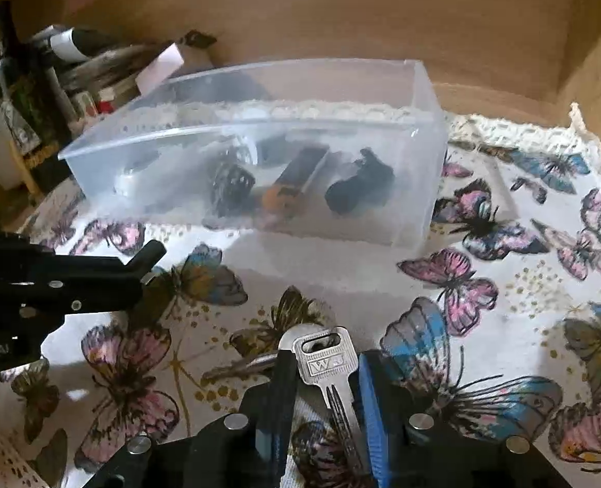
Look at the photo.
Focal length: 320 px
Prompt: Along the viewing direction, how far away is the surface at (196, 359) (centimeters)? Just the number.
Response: 13.4

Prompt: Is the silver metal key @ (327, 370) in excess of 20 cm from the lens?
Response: no

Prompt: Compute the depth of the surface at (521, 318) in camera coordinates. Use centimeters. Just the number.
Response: 12.6

